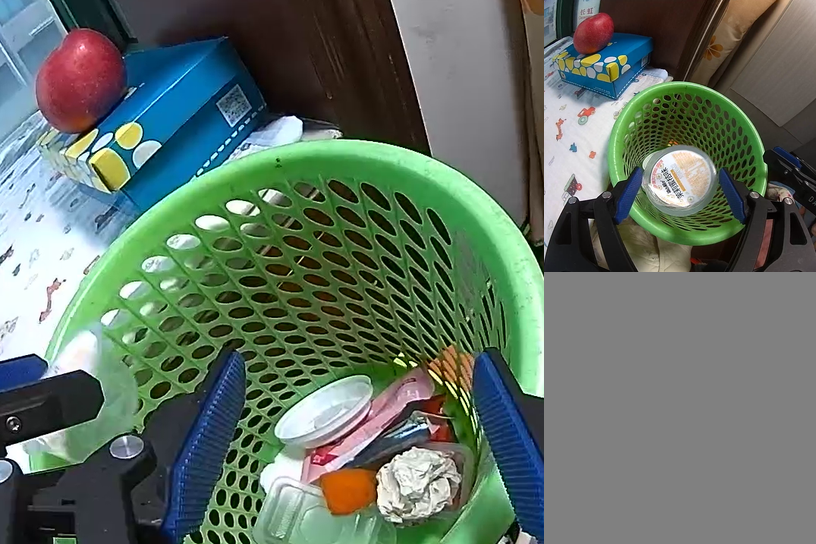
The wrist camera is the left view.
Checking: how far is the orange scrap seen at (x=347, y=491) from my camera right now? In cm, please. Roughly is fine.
31 cm.
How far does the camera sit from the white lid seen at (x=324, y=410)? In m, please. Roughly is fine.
0.42 m.
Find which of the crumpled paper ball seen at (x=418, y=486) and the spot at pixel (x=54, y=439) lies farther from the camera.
The crumpled paper ball seen at (x=418, y=486).
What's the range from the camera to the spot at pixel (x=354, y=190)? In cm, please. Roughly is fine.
27 cm.
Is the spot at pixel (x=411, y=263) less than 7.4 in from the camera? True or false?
False.
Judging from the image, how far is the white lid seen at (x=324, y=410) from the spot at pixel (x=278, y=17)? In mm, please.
335 mm.
